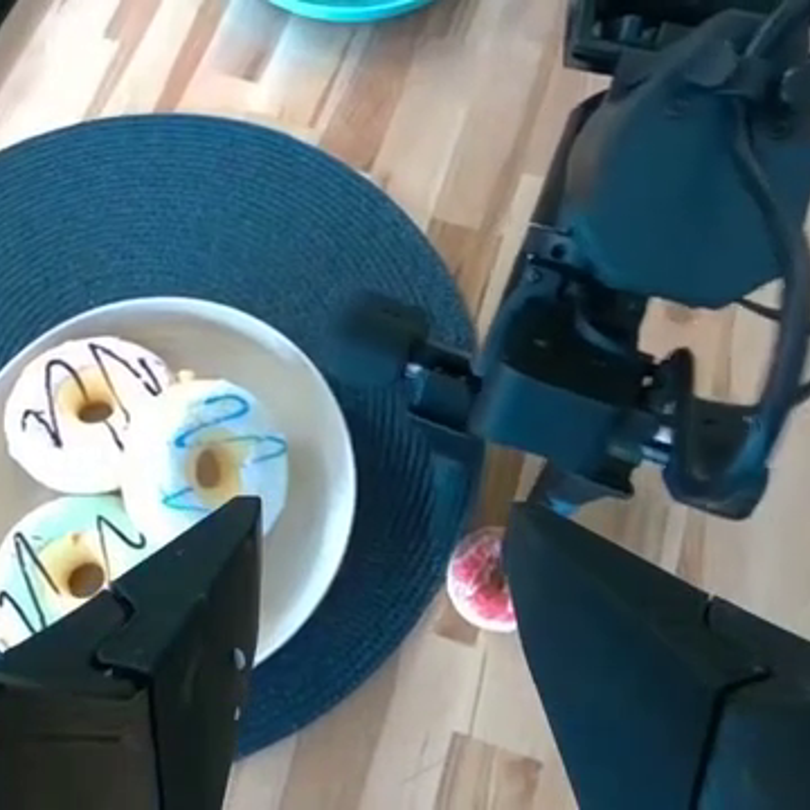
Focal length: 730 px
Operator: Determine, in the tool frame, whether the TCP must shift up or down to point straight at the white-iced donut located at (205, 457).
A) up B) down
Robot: B
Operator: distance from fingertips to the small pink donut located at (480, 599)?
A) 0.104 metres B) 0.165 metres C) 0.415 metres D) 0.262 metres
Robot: D
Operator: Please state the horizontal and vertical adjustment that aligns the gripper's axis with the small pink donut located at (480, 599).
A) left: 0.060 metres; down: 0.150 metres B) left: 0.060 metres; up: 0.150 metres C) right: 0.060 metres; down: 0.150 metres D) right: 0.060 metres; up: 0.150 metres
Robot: C
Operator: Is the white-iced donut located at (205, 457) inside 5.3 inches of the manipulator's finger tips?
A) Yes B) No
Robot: B
